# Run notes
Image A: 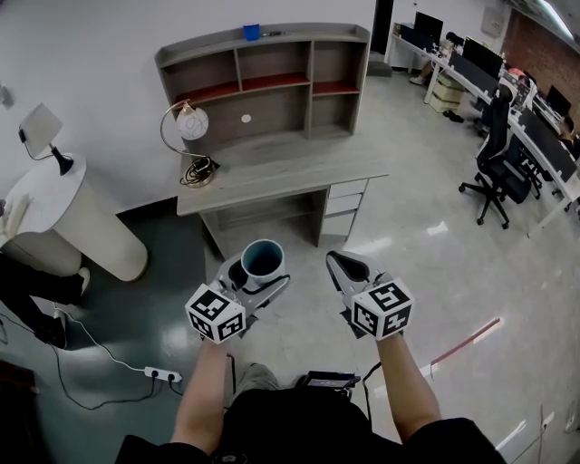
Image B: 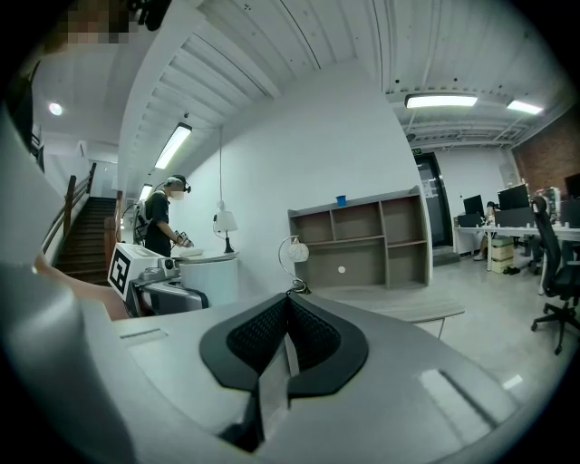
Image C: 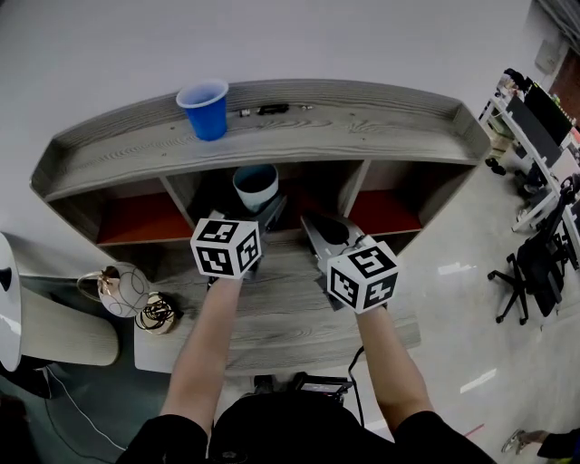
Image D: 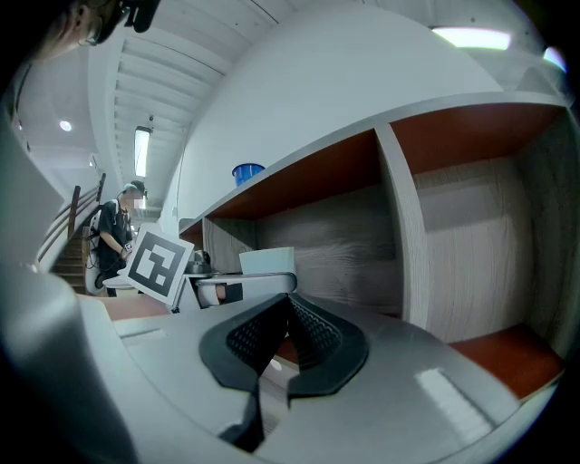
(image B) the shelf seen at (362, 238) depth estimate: 30 inches
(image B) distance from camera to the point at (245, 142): 57 inches
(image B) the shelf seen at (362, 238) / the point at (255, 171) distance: 47 inches
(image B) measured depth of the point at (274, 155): 49 inches
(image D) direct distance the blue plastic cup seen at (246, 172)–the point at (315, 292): 10 inches
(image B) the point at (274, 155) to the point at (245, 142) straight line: 21 inches
